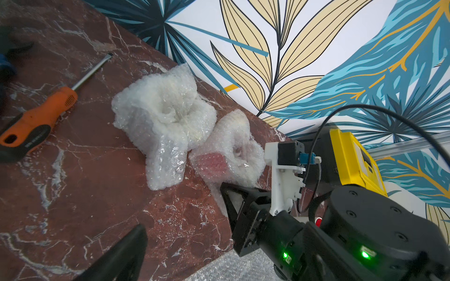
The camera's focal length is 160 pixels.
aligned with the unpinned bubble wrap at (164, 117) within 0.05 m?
No

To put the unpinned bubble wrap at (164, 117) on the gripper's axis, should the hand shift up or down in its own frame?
up

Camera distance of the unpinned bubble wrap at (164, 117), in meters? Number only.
0.190

